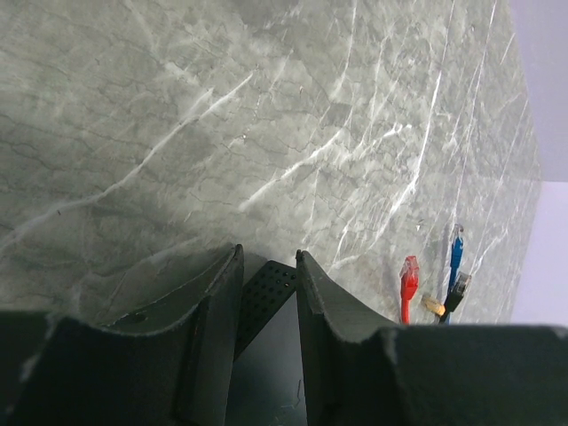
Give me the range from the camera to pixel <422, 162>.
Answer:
The camera is 28.3 centimeters from pixel <422, 162>.
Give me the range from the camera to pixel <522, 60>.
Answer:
The camera is 46.8 centimeters from pixel <522, 60>.
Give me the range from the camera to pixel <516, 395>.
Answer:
The camera is 3.0 centimeters from pixel <516, 395>.
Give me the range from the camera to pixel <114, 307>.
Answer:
The camera is 11.9 centimeters from pixel <114, 307>.
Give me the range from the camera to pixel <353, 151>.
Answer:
The camera is 20.9 centimeters from pixel <353, 151>.
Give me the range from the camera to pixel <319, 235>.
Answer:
The camera is 19.8 centimeters from pixel <319, 235>.
